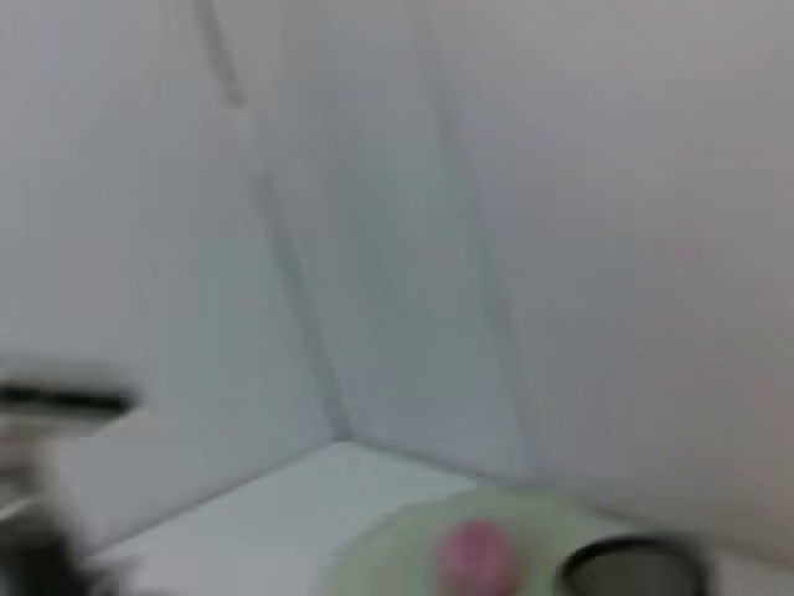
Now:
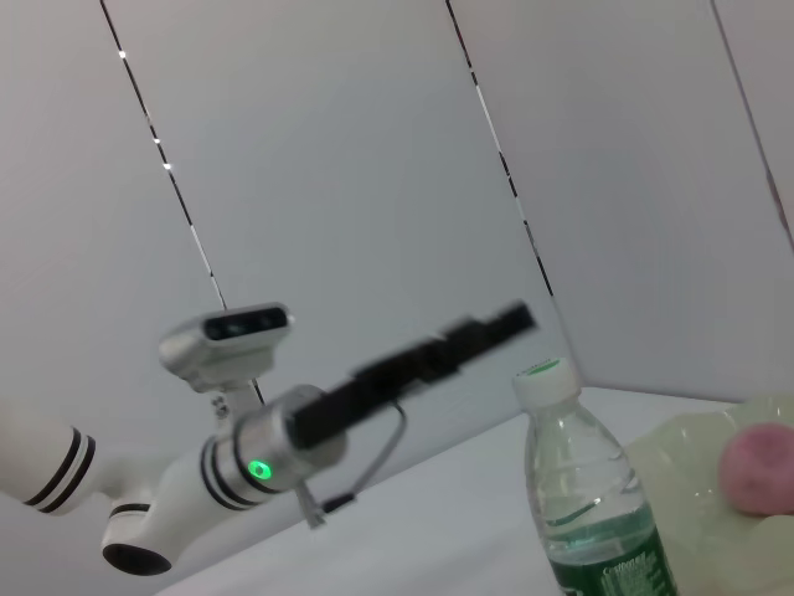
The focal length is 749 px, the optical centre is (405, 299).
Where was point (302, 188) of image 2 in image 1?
[40, 228]
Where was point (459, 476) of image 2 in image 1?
[187, 538]
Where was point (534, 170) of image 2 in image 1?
[290, 236]
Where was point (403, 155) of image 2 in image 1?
[159, 204]
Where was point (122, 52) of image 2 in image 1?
out of view
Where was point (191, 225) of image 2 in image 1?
out of view
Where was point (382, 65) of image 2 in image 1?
[143, 110]
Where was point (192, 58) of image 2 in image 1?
out of view
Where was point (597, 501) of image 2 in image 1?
out of view
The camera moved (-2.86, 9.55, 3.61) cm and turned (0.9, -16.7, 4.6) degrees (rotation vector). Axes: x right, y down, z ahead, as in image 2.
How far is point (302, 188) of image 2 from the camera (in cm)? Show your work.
Same point in image 1: (40, 228)
Lens distortion: small
Without the rotation = (40, 228) rotated by (-0.9, 16.7, -4.6) degrees = (279, 264)
Shift in y = 264 - 188 = 76 px
Pixels from centre = 264 - 299 = -35 px
Depth = (focal length * move down - pixels from centre * move ahead) / shift = (749 * 9.55 - (-35) * 3.61) / 76 = (7152.95 - (-126.35)) / 76 = 7279.3 / 76 = 95.8 cm
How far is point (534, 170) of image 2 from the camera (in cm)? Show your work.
Same point in image 1: (290, 236)
Lens distortion: small
Without the rotation = (290, 236) rotated by (-0.9, 16.7, -4.6) degrees = (505, 249)
Shift in y = 249 - 170 = 79 px
Pixels from centre = 249 - 299 = -50 px
Depth = (focal length * move down - pixels from centre * move ahead) / shift = (749 * 9.55 - (-50) * 3.61) / 79 = (7152.95 - (-180.5)) / 79 = 7333.45 / 79 = 92.8 cm
